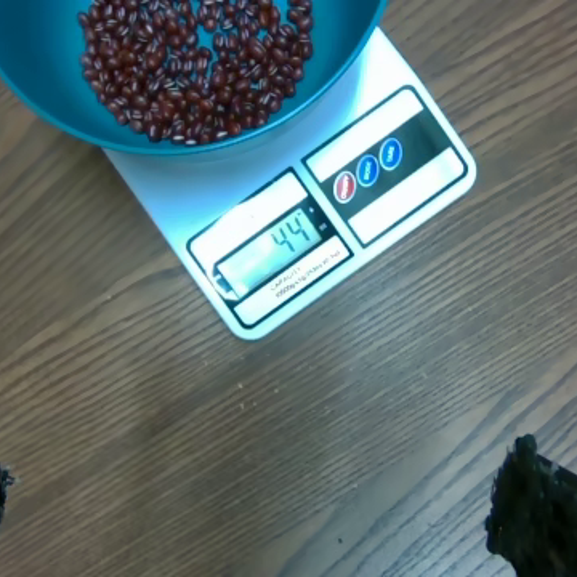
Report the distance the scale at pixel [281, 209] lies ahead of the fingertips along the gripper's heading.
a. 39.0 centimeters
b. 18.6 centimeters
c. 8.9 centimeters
b. 18.6 centimeters
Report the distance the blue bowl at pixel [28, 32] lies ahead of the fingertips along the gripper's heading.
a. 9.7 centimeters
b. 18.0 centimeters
b. 18.0 centimeters
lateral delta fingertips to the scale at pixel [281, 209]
Right 1.3 centimeters
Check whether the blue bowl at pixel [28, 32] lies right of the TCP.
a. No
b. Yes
a. No
